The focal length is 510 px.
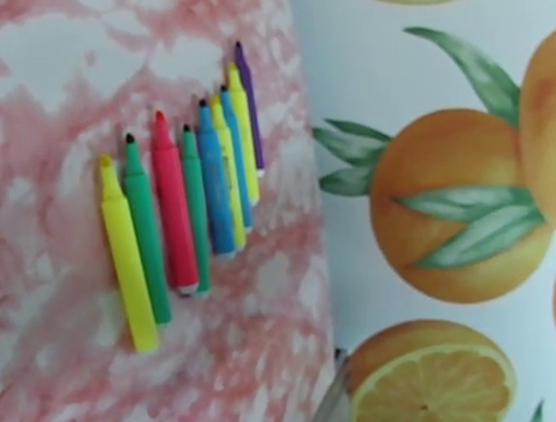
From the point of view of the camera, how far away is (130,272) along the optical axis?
11.19 inches

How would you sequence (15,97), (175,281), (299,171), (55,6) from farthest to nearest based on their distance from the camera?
(299,171), (175,281), (55,6), (15,97)

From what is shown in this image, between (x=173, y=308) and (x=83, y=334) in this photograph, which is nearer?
(x=83, y=334)

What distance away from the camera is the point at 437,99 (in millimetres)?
632

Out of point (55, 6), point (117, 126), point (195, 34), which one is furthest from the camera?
point (195, 34)

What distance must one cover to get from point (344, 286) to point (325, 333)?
0.10 meters

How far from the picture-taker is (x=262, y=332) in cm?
47.6

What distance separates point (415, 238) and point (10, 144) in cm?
57.3

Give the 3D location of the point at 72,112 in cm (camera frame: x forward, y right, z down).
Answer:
(25.9, -10.9, -5.5)

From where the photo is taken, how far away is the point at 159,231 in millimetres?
329

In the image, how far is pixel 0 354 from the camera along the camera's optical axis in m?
0.20

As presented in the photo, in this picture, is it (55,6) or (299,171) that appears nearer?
(55,6)

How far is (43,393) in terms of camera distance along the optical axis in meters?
0.23

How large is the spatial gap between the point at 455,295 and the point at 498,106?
0.27 m

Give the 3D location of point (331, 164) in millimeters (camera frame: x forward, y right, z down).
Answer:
(705, 75, -65)

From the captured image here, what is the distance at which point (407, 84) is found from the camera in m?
0.64

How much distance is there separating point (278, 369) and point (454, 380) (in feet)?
1.18

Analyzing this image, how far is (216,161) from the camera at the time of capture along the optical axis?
378 millimetres

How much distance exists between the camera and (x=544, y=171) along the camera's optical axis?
0.60 metres

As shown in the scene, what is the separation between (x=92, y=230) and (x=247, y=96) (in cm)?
21.2

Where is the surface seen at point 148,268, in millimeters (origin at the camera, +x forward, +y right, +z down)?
(298, -77, 34)

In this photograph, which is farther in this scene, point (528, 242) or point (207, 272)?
point (528, 242)

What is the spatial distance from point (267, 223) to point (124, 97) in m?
0.23
